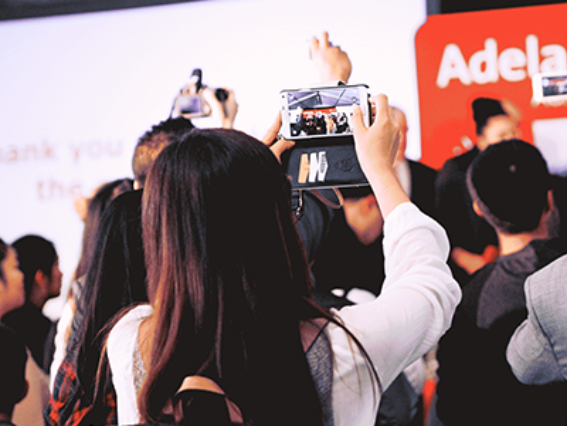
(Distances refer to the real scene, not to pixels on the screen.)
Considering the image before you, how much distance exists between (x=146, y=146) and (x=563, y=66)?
1.65 m

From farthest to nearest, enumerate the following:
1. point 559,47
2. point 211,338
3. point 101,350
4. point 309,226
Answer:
point 559,47, point 309,226, point 101,350, point 211,338

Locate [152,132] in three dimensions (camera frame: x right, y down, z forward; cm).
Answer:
(-41, -25, 218)

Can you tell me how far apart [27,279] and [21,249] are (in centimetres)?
14

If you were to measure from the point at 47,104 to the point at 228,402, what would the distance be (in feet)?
8.75

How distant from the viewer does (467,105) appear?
2688 mm

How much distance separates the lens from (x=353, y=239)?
289 centimetres

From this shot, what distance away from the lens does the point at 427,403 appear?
2658 mm

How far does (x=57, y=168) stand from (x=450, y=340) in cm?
196

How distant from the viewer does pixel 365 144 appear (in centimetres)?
112

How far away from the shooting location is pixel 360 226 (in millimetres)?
2902

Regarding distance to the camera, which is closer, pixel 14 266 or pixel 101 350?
pixel 101 350

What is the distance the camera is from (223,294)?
0.91m

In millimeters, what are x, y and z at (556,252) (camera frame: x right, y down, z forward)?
(858, 123, 2091)

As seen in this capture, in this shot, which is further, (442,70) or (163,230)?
(442,70)

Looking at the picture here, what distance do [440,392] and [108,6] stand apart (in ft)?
7.36

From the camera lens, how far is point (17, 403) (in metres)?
2.67

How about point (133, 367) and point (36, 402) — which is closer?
point (133, 367)

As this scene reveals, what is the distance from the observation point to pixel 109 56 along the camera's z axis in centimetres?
318

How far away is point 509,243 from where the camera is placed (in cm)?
229

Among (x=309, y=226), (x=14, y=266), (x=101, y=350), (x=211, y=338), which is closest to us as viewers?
(x=211, y=338)

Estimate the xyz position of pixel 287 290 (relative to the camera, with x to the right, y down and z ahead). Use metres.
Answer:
(0.01, 0.11, 0.94)

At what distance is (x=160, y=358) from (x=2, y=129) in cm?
269
